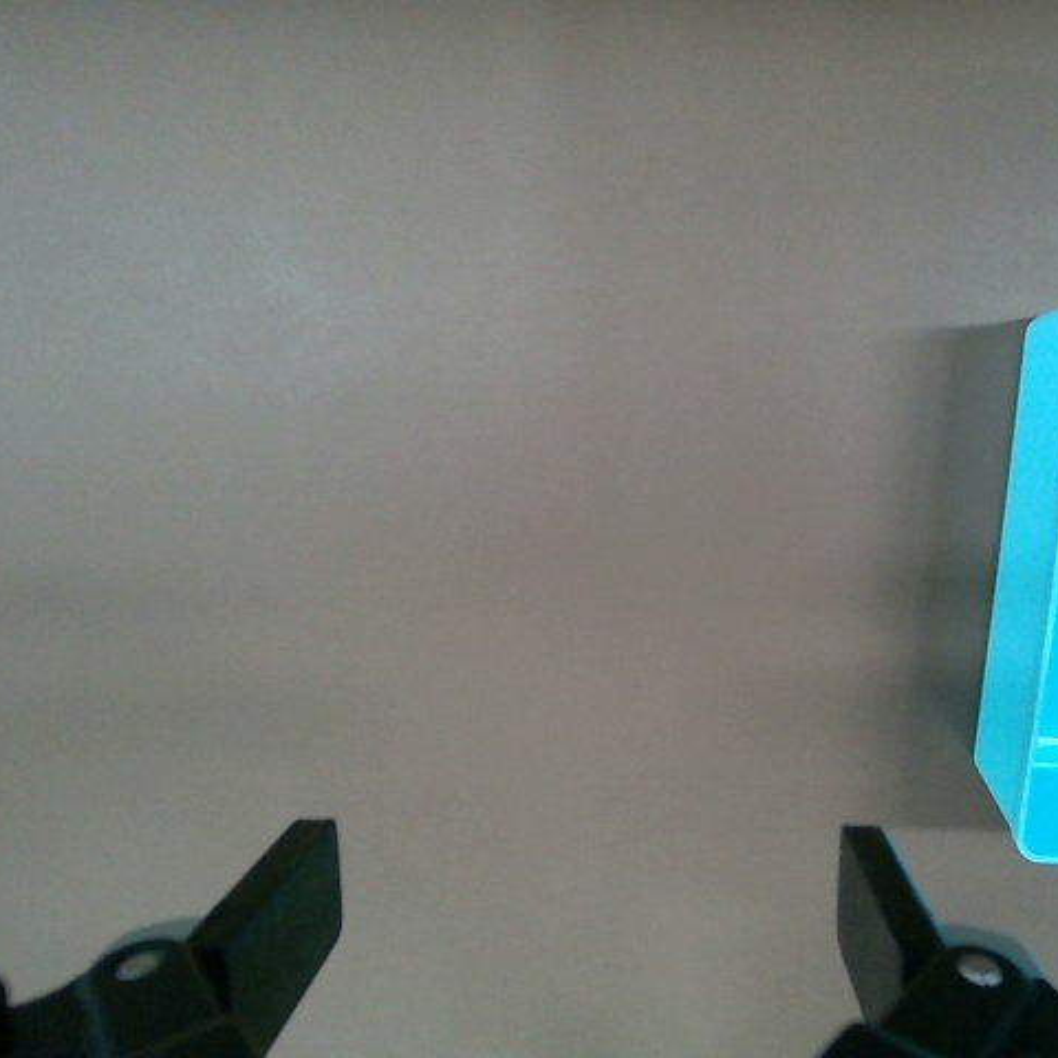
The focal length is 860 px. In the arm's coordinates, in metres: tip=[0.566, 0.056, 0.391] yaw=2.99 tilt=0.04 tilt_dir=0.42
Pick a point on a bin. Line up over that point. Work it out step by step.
Bin: at (1045, 662)
Where the gripper would land: (649, 541)
Offset right in the picture ~ 0.208 m
Offset up in the picture ~ -0.047 m
Picture right, in the arm's axes = (cos(yaw), sin(yaw)) = (cos(2.99), sin(2.99)) = (-0.989, 0.151)
Picture up, in the arm's axes = (-sin(yaw), cos(yaw)) = (-0.151, -0.989)
Move = offset right * picture right + offset up * picture up = 0.208 * (-0.989, 0.151) + (-0.047) * (-0.151, -0.989) = (-0.199, 0.078) m
Target = tip + move = (0.566, 0.056) + (-0.199, 0.078) = (0.367, 0.134) m
Distance to move = sqrt((-0.199)**2 + 0.078**2) = 0.214 m
Lined up already (within 0.02 m)? 0.214 >= 0.02, so no
